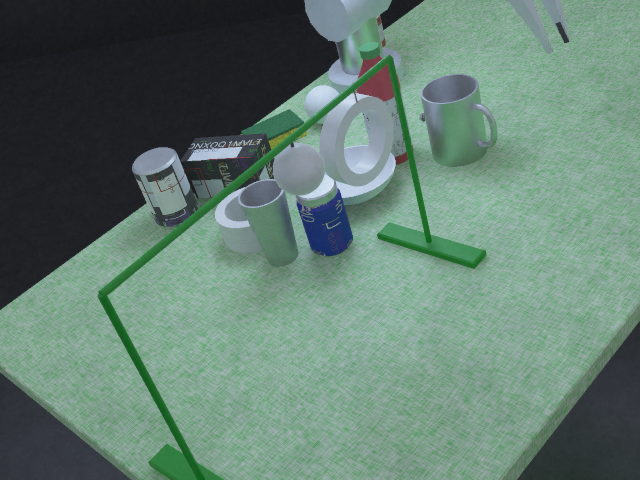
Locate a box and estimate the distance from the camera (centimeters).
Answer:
(224, 162), 133.8 centimeters

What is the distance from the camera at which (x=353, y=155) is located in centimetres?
134.1

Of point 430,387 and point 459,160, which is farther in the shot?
point 459,160

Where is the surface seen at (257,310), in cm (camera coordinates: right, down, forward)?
(-8.5, 9.5, 114.3)

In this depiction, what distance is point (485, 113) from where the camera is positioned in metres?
1.225

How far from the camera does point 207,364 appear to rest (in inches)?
42.68

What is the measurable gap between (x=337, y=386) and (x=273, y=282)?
23.2 centimetres

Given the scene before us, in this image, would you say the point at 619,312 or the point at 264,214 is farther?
the point at 264,214

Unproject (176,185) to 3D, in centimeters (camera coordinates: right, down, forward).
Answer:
(-22.4, -8.5, 131.7)

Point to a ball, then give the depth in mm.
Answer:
(299, 169), 886 mm

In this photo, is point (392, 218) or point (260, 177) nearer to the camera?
point (392, 218)

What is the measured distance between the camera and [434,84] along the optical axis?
4.243 ft

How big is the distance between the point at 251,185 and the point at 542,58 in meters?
0.627

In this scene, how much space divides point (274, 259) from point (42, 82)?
11.008 ft

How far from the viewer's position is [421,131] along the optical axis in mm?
1397

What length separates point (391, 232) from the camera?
3.888ft

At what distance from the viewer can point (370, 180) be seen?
40.02 inches

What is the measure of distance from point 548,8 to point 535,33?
43mm

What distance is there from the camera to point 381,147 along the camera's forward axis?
102.2cm
